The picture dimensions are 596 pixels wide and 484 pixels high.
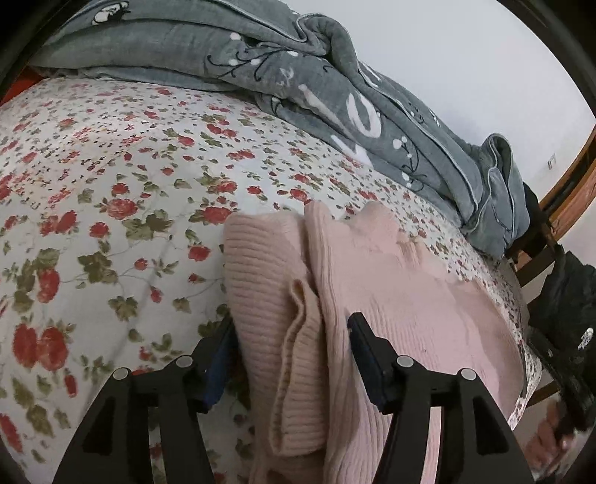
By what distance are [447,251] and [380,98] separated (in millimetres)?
319

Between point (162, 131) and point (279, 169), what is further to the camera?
point (279, 169)

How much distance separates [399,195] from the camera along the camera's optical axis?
40.2 centimetres

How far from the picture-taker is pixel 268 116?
335 mm

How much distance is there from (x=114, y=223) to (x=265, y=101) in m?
0.345

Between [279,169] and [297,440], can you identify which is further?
[279,169]

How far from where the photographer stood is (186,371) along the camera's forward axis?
2.66 inches

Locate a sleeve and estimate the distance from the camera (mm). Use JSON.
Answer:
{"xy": [294, 353], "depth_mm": 89}

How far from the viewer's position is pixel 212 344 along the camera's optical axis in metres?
0.084

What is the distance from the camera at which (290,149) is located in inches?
11.65

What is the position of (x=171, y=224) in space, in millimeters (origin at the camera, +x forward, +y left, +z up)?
(135, 80, 22)

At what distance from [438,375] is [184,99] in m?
0.412

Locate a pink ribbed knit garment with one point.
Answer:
[391, 298]

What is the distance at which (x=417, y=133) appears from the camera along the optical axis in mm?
370

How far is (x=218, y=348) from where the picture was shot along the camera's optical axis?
0.082 m

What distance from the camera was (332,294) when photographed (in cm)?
11.4

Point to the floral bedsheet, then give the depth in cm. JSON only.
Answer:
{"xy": [112, 185], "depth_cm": 12.0}

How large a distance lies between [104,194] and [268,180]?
15.3 cm

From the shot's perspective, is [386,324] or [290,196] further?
[290,196]

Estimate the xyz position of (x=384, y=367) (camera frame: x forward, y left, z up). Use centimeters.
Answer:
(7.4, -3.3, -4.1)

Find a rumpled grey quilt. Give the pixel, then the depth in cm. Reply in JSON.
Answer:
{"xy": [335, 92], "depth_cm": 30.2}
